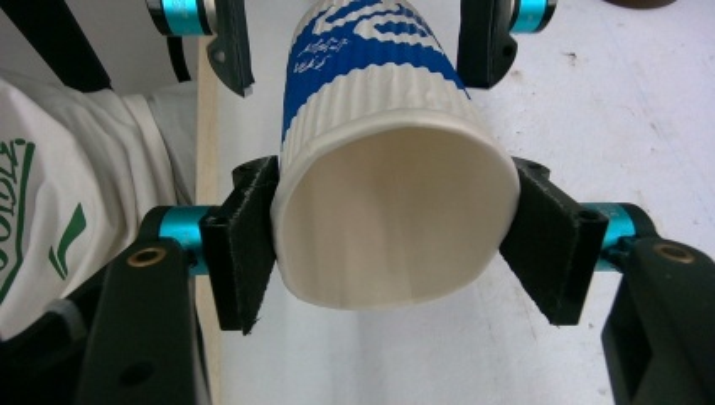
Tell me how far into the scene the white mat at (x=616, y=127) sits, measured from the camera. Roughly is fine.
I'd estimate 10 inches.
What's the length of the vector from the surface at (x=319, y=345) to the white mat at (x=616, y=127)? Roughly is fine.
That's roughly 9 inches.
Camera distance of the surface at (x=491, y=324)? Roughly is fine.
Maybe 8 inches.
how far away is the surface at (x=383, y=382) from the surface at (x=400, y=91)
Roughly is fine.
I'd say 6 inches.
How far is the surface at (x=624, y=223) away from the surface at (x=491, y=324)? Roughly is fine.
About 5 inches.
Give an estimate of the distance between the surface at (x=344, y=95) and the surface at (x=565, y=83). Roughly is fine.
Just about 10 inches.
distance camera the surface at (x=624, y=223)
Roughly is fine.
Roughly 3 inches.
